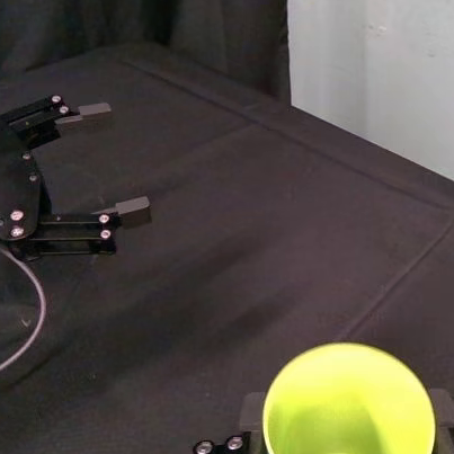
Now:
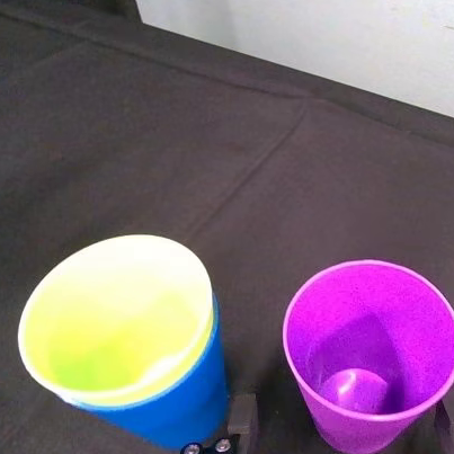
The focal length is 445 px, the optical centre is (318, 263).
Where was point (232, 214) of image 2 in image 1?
[384, 319]
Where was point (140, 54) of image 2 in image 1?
[302, 143]
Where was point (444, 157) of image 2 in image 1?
out of view
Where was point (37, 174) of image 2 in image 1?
[213, 248]
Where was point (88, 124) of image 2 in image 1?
[256, 206]
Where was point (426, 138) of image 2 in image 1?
out of view
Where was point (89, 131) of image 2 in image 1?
[257, 213]
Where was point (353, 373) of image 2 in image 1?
out of view
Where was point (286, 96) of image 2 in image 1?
[435, 203]
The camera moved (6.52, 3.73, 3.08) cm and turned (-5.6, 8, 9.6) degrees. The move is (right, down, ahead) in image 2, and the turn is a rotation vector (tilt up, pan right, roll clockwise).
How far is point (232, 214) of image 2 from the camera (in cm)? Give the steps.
In image 1: (384, 319)
Lens distortion: small
With the camera's turn undone = (384, 319) rotated by (5.6, -8, -9.6) degrees = (326, 269)
Shift in x = 326 - 232 = 94 px
Pixels from centre = 326 - 318 = 8 px
Depth = (focal length * move right - pixels from centre * move ahead) / shift = (445 * 6.52 - 8 * 3.08) / 94 = (2901.4 - 24.64) / 94 = 2876.76 / 94 = 30.6 cm
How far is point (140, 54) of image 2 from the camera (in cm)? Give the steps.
In image 1: (302, 143)
Lens distortion: small
With the camera's turn undone = (302, 143) rotated by (5.6, -8, -9.6) degrees = (213, 102)
Shift in x = 213 - 140 = 73 px
Pixels from centre = 213 - 318 = -105 px
Depth = (focal length * move right - pixels from centre * move ahead) / shift = (445 * 6.52 - (-105) * 3.08) / 73 = (2901.4 - (-323.4)) / 73 = 3224.8 / 73 = 44.2 cm
